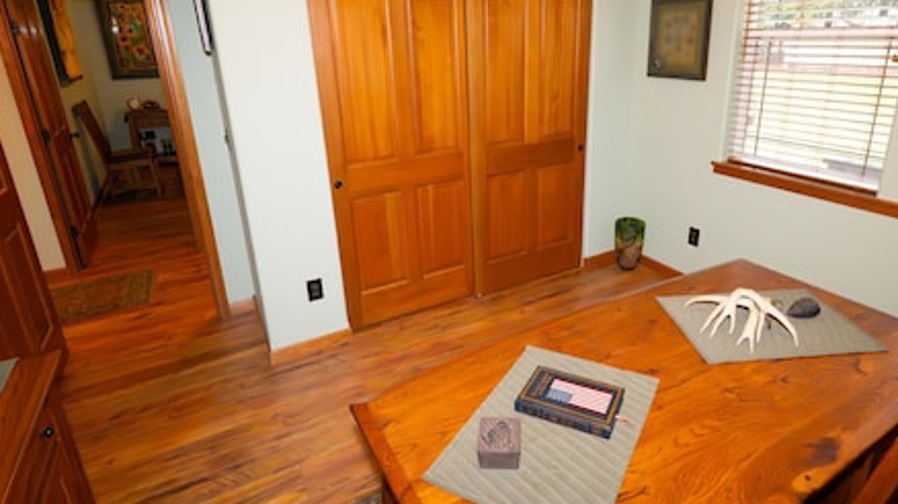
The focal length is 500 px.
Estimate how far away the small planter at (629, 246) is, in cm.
346.7
